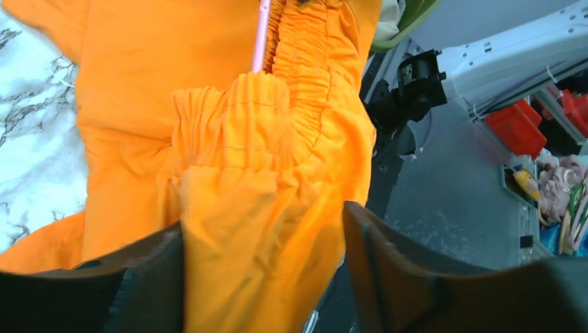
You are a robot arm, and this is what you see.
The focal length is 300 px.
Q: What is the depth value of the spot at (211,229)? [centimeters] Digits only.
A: 11.1
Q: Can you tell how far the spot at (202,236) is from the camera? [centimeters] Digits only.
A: 10.8
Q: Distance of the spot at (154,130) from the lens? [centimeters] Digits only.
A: 28.7
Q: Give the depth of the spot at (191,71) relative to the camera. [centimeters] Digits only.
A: 29.2
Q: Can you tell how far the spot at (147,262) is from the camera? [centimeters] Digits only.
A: 7.5
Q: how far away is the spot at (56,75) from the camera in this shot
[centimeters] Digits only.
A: 32.8
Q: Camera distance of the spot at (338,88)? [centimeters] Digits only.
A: 20.1
